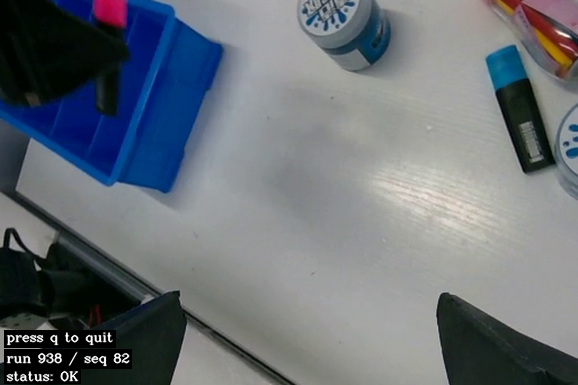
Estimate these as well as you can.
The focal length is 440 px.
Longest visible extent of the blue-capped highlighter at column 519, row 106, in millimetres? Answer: 106 millimetres.
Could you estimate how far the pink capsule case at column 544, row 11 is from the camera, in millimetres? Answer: 323 millimetres.
